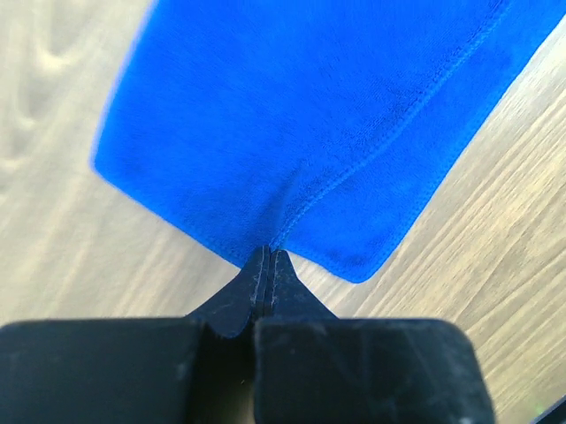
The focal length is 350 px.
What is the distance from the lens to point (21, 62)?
0.564 feet

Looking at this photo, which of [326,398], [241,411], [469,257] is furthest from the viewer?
[469,257]

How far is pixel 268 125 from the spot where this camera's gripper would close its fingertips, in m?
0.070

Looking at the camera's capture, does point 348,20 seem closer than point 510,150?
Yes

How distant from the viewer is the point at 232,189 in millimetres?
191

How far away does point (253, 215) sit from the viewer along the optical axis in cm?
19.5

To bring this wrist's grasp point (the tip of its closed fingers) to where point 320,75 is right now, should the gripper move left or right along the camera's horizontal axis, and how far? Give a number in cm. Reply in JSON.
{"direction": "right", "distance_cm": 2.3}

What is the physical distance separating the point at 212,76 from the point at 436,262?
0.166 meters

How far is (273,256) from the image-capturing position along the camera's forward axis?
13.2 centimetres

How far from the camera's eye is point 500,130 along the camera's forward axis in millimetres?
183

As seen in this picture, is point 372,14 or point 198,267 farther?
point 198,267

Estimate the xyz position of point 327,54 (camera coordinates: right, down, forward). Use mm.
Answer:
(20, -79, 167)

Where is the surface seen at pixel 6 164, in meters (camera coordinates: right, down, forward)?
(-0.154, -0.029, 0.189)

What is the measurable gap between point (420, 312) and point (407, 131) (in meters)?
0.117

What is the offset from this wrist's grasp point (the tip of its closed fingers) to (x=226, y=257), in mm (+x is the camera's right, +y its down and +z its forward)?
(-29, 8, 54)

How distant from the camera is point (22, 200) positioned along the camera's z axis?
0.196 m

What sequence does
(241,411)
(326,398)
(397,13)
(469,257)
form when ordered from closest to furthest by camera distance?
1. (326,398)
2. (241,411)
3. (397,13)
4. (469,257)

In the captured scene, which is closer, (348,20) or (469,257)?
(348,20)

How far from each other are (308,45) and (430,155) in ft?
0.279

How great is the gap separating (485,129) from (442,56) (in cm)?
4.6

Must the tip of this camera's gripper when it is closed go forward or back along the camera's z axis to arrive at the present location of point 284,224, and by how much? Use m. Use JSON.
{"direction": "forward", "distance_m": 0.047}

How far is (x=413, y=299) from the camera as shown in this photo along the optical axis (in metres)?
0.219

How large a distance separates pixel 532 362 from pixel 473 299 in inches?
2.83

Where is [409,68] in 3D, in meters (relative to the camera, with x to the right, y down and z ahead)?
(0.061, -0.073, 0.168)

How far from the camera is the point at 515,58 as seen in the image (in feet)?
0.551

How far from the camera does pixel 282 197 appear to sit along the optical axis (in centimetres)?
19.2

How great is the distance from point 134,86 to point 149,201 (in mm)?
61
